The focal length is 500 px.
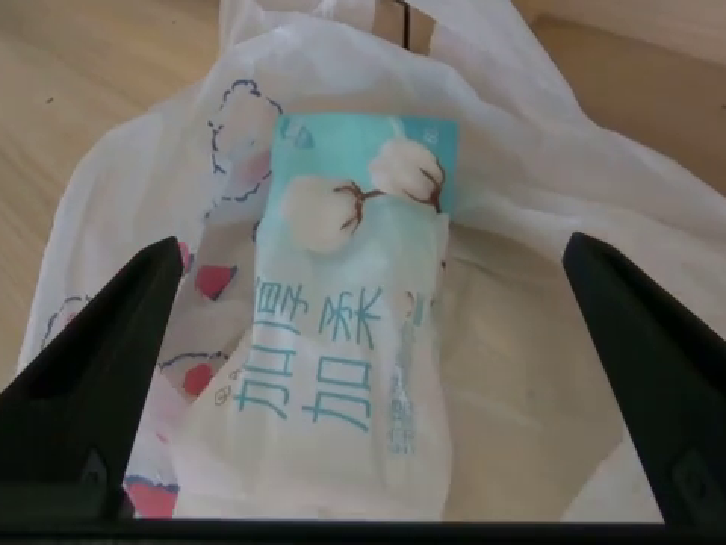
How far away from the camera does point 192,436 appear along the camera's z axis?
6.38 inches

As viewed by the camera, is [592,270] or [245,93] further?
[245,93]

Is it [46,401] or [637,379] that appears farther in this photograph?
[637,379]

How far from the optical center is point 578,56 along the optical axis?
39.4 centimetres

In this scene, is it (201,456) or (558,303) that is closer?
(201,456)

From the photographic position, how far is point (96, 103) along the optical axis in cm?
42.4

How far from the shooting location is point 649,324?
9.2 centimetres

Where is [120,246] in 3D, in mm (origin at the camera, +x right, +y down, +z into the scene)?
(-99, -11, 199)

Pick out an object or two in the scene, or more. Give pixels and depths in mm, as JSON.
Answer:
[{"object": "bag", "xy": [616, 180], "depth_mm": 209}, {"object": "pack", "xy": [328, 377], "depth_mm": 171}]

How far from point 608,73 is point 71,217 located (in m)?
0.382

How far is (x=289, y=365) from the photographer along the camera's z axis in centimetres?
17.3

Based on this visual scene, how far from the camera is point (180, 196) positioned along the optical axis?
22.4cm

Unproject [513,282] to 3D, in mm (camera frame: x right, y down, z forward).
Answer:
(75, 5, 247)

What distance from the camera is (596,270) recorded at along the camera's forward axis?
110 millimetres

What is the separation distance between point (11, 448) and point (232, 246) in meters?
0.181

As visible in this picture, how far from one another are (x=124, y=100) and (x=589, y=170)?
0.383 metres

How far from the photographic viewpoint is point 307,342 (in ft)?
0.581

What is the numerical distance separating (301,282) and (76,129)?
0.328m
